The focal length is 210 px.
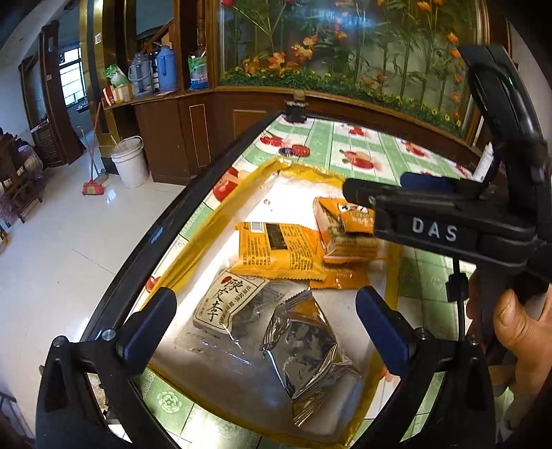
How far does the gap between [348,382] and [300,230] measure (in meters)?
0.162

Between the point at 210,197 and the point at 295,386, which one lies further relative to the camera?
the point at 210,197

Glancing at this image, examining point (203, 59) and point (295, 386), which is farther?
point (203, 59)

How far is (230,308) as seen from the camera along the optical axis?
14.9 cm

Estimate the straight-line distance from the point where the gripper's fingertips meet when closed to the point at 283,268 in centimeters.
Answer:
4.5

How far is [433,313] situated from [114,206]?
1.933 meters

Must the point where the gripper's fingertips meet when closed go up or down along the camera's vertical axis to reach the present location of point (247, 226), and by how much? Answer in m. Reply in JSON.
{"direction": "up", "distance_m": 0.035}

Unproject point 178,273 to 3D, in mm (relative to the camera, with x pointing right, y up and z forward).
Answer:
(-76, -41, 175)

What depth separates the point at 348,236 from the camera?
199 millimetres

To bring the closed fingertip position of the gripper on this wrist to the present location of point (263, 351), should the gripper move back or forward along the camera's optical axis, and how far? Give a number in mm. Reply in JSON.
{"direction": "forward", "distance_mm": 21}

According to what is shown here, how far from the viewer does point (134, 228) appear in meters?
1.271

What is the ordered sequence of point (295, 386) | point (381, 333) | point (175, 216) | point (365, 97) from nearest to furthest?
point (381, 333)
point (295, 386)
point (175, 216)
point (365, 97)

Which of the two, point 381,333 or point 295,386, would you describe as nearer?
point 381,333

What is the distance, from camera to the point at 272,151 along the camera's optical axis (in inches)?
16.19

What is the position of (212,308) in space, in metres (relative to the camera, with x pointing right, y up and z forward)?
(-0.039, -0.061, 0.147)

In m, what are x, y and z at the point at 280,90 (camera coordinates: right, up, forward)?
(0.089, 0.800, 1.071)

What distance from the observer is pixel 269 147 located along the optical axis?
1.384 feet

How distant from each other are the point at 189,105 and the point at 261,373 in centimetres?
144.4

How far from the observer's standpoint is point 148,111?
3.833 ft

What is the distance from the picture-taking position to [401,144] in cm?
51.8

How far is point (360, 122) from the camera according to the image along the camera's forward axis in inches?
42.60

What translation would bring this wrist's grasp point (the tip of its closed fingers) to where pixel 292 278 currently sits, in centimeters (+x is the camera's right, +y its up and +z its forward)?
(2.3, -0.9, 4.5)

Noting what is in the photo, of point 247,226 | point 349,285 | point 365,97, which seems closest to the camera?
point 349,285

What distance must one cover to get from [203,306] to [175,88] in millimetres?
1556

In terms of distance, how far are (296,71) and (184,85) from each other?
75.6 centimetres

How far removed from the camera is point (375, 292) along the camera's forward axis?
9.6 centimetres

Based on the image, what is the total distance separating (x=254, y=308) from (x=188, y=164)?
58.56 inches
